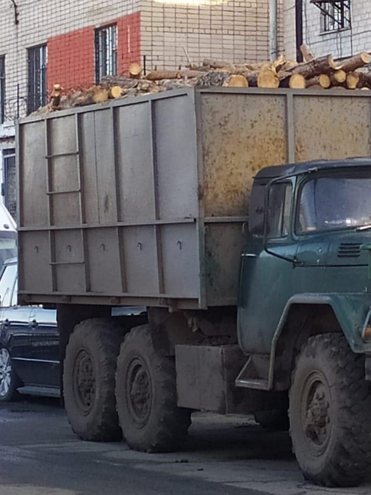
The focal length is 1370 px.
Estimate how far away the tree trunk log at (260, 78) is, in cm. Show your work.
Opposite edges: (246, 78), (279, 78)
True size ≈ 28.4 cm
Apparent size = 279 - 246 = 33 px
Distance = focal length · true size / apparent size = 1370 · 28.4 / 33 = 1179.0 cm
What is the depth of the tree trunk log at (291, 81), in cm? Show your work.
Opposite edges: (280, 81), (306, 82)
True size ≈ 22.3 cm
Apparent size = √((306 - 280)² + (82 - 81)²) = 26 px
Distance = focal length · true size / apparent size = 1370 · 22.3 / 26 = 1175.0 cm
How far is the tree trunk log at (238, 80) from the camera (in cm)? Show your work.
Opposite edges: (224, 81), (248, 82)
True size ≈ 20.3 cm
Apparent size = √((248 - 224)² + (82 - 81)²) = 24 px
Distance = focal length · true size / apparent size = 1370 · 20.3 / 24 = 1158.8 cm
